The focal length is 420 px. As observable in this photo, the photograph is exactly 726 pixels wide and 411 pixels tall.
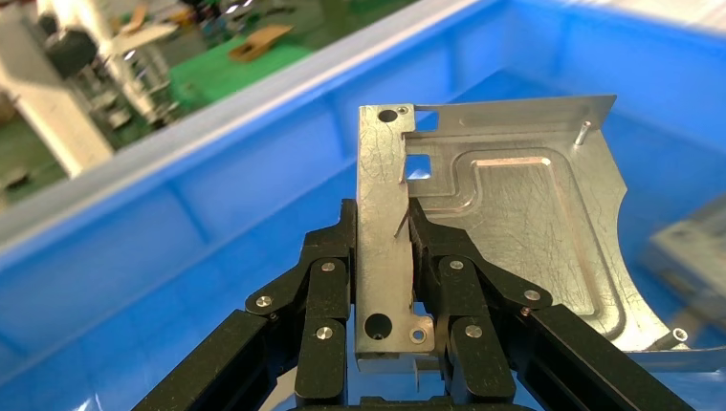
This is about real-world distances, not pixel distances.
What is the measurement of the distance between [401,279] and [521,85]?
1.150 ft

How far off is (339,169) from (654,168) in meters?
0.248

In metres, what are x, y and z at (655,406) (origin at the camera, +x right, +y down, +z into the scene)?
(0.055, 0.038, 0.080)

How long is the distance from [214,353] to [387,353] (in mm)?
60

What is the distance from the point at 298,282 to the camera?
117mm

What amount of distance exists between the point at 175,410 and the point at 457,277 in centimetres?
7.6

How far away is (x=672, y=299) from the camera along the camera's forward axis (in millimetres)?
243

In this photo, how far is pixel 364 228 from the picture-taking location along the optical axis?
0.159 meters

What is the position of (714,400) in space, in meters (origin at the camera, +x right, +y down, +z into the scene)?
(0.169, 0.094, 0.204)

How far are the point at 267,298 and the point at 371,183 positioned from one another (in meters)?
0.075

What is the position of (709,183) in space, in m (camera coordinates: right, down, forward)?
(0.244, -0.015, 0.297)

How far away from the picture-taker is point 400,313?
0.139 m

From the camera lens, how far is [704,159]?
1.032ft

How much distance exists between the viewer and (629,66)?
1.133ft

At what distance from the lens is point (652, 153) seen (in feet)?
1.074

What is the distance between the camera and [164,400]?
0.079 m

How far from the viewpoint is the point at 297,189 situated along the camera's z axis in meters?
0.358

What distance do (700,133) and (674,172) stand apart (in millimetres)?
44
